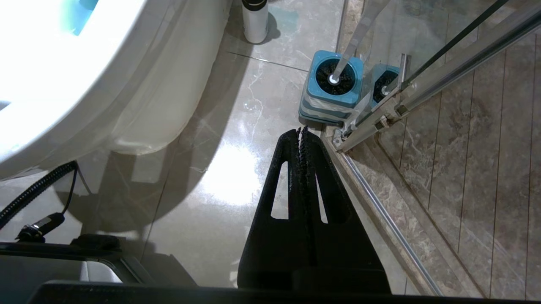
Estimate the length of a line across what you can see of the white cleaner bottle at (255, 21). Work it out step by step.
Real span ≈ 5.7 cm
Endpoints: (243, 21), (267, 21)
Apparent span = 267 − 243 = 24 px
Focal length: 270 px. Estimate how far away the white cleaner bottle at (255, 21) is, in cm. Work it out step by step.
Depth = focal length × real span / apparent span = 270 × 5.7 / 24 = 64.1 cm
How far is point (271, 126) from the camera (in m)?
0.683
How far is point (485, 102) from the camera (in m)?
0.708
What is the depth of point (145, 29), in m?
0.301
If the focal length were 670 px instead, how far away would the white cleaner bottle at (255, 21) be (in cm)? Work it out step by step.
Depth = focal length × real span / apparent span = 670 × 5.7 / 24 = 159.1 cm
